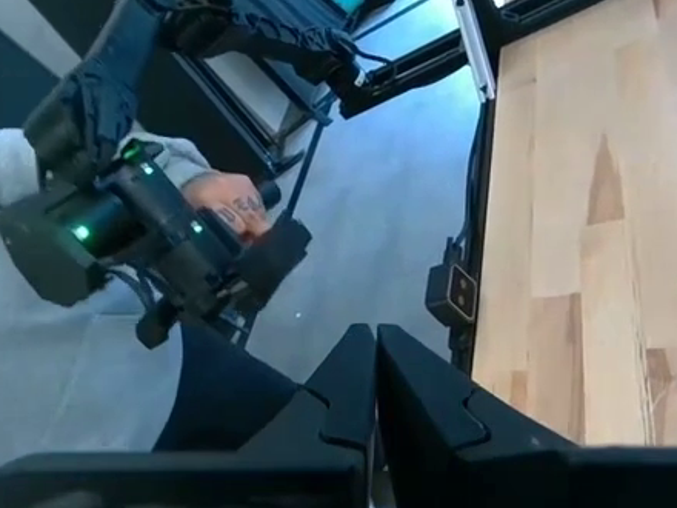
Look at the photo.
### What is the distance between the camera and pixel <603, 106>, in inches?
20.7 inches.

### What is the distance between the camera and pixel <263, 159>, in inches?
115.5 inches.

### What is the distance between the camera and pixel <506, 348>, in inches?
17.1 inches.

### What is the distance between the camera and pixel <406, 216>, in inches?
77.3 inches.

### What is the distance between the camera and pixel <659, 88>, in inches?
19.4 inches.

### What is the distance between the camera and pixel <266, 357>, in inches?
78.6 inches.

